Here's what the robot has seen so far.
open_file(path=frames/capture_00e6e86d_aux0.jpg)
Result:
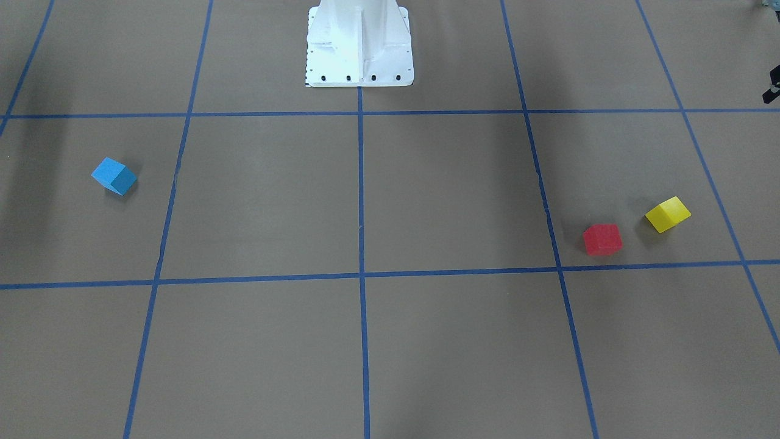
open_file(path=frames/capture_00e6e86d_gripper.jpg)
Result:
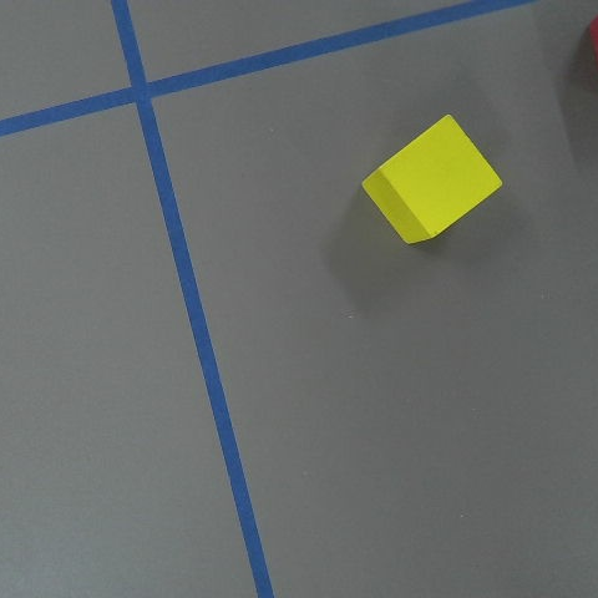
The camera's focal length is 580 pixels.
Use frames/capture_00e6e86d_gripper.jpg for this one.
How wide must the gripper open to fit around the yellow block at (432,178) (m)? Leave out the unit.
0.065
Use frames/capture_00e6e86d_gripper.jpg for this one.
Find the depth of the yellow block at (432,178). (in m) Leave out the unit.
0.319
